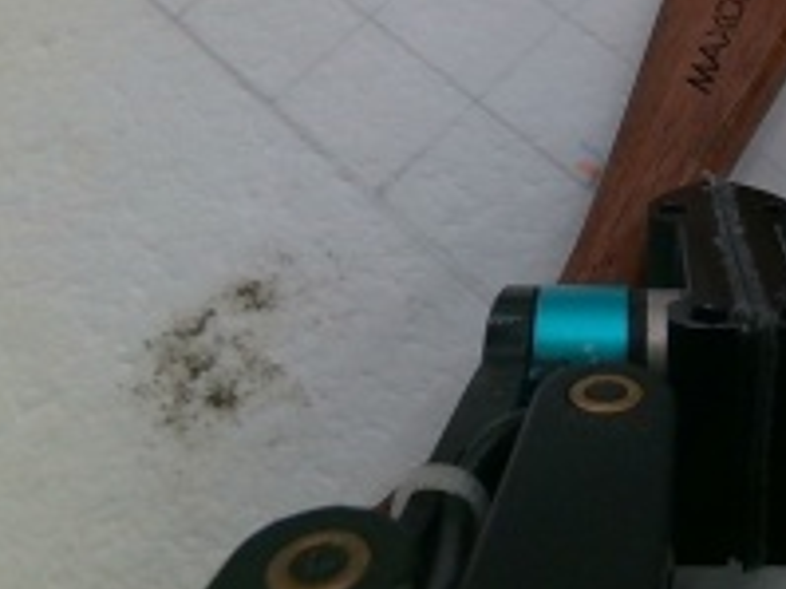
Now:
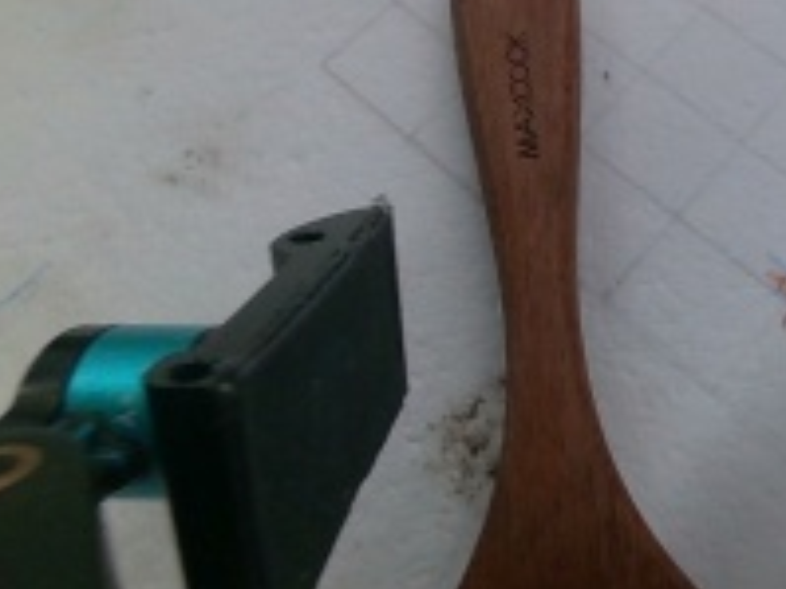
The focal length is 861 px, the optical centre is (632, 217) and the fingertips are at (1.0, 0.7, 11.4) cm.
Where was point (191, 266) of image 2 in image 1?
out of view
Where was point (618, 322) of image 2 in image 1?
[389, 222]
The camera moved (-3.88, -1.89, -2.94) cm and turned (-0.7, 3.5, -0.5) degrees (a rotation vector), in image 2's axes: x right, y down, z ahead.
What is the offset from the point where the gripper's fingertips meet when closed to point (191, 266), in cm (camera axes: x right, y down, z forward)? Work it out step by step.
Same point in image 1: out of view, so can't triangulate
Depth by eye ≈ 14.8 cm
Right of the camera = (x - centre x) × depth / focal length = (191 - 632) × 14.8 / 861 = -7.6 cm
Down from the camera = (y - centre y) × depth / focal length = (266 - 217) × 14.8 / 861 = 0.8 cm
Offset = (right, down, depth) - fingertips = (-7.6, 0.8, 14.8) - (1.0, 0.7, 11.4) = (-8.6, 0.1, 3.4) cm
Would closing now pinch that exact spot? no
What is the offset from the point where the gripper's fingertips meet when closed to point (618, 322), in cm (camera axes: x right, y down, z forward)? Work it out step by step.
Same point in image 1: (389, 222)
Lens distortion: small
Without the rotation = (389, 222) rotated by (0.7, -3.5, 0.5) degrees = (331, 209)
Shift in x = 331 - 618 = -287 px
Pixels from centre = 331 - 632 = -301 px
Depth = (focal length × move right - pixels from centre × move ahead) / shift = (861 × (-3.88) - (-301) × (-2.94)) / (-287) = (-3340.68 - 884.94) / (-287) = -4225.62 / (-287) = 14.7 cm
Right of the camera = (x - centre x) × depth / focal length = (618 - 632) × 14.7 / 861 = -0.2 cm
Down from the camera = (y - centre y) × depth / focal length = (322 - 217) × 14.7 / 861 = 1.8 cm
Offset = (right, down, depth) - fingertips = (-0.2, 1.8, 14.7) - (1.0, 0.7, 11.4) = (-1.2, 1.1, 3.3) cm
Would closing now pinch that exact spot? no
